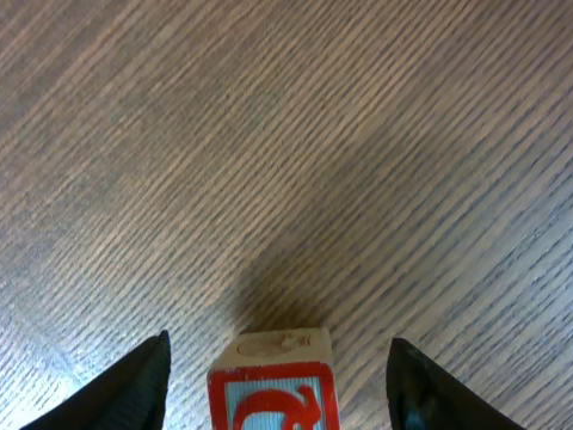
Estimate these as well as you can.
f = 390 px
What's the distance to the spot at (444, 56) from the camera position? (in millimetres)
119 mm.
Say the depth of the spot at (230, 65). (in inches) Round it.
5 in.
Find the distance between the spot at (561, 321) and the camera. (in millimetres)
113 mm.
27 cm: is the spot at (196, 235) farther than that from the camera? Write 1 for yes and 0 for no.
0
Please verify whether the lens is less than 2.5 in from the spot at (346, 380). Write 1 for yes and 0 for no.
0
